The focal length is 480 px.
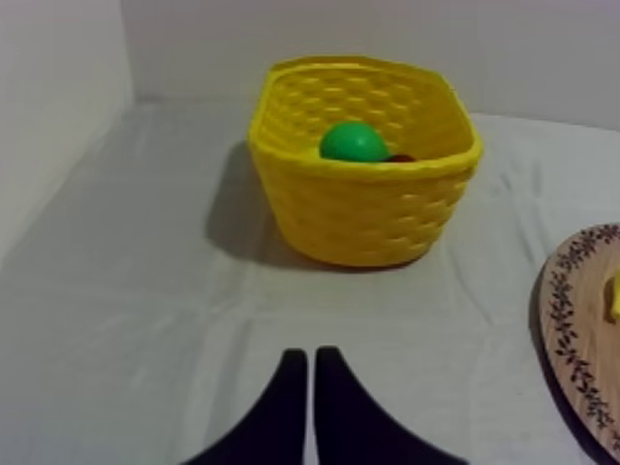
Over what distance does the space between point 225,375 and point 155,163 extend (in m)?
0.32

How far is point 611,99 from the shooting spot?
596mm

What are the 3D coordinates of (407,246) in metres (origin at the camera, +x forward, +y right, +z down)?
(0.367, 0.076, 0.011)

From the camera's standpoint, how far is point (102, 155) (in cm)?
56.7

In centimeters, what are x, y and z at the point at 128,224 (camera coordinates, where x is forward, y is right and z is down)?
(45.0, -18.0, -0.8)

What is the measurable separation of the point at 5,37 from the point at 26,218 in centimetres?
19.3

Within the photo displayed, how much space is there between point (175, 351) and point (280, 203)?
0.13 m

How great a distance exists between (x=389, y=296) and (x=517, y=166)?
26.7 cm

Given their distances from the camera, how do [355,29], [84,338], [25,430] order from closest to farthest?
[25,430]
[84,338]
[355,29]

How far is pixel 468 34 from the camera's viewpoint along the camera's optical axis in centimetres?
58.5

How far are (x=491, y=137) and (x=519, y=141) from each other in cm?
3.7

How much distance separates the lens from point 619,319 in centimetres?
32.8

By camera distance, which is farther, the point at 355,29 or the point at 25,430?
the point at 355,29

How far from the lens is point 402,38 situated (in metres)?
0.60

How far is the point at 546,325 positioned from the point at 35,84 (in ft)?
1.78

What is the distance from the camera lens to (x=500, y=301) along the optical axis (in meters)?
0.36

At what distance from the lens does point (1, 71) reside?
0.38 meters

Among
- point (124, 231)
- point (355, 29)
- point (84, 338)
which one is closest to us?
point (84, 338)

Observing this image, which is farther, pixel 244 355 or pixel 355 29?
pixel 355 29

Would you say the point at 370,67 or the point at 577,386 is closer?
the point at 577,386

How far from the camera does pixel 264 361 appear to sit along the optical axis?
0.32 meters

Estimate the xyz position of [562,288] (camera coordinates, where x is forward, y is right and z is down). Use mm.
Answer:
(354, 208, 46)

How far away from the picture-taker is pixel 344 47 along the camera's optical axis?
619 mm
